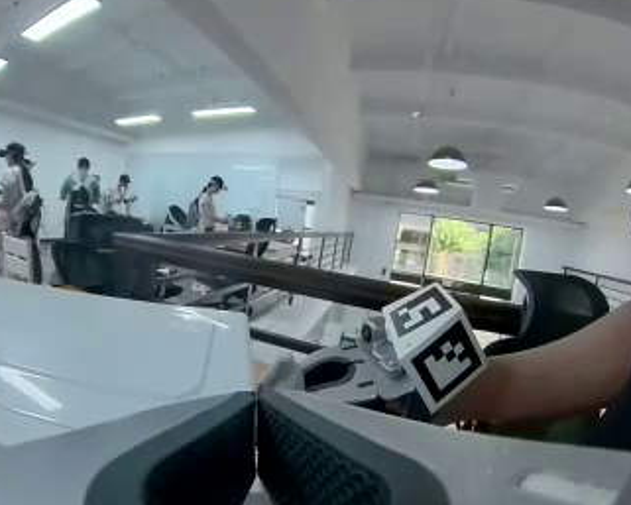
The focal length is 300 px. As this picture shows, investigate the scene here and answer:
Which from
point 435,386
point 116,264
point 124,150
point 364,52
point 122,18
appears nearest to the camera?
point 435,386

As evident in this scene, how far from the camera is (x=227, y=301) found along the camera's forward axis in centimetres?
220.5

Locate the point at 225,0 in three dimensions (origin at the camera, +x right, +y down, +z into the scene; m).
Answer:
(-0.402, -1.273, 1.161)

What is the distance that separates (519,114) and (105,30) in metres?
6.33

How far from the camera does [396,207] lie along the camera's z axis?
18.560 ft

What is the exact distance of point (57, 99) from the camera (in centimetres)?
389.5

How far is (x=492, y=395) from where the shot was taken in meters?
0.28

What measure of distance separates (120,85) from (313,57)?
440.2cm

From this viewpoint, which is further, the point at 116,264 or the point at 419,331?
the point at 116,264

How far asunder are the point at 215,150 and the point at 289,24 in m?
3.57

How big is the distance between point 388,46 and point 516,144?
10.431 feet

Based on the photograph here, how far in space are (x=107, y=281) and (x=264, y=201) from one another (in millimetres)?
4017

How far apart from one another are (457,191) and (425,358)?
607.2cm

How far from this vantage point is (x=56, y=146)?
13.692 ft

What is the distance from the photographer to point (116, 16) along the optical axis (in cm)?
255.8

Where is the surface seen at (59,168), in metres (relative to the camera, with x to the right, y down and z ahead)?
(-4.928, -1.661, 4.339)

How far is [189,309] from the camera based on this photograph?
403 mm

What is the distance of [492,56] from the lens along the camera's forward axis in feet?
10.83

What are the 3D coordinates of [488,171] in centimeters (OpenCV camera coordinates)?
(334.6, -149.0, 537.1)

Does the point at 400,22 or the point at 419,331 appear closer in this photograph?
the point at 419,331

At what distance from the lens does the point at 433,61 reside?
3.64 meters

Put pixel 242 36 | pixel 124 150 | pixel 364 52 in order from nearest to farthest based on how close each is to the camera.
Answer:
pixel 242 36, pixel 364 52, pixel 124 150

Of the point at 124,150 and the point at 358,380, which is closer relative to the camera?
the point at 358,380
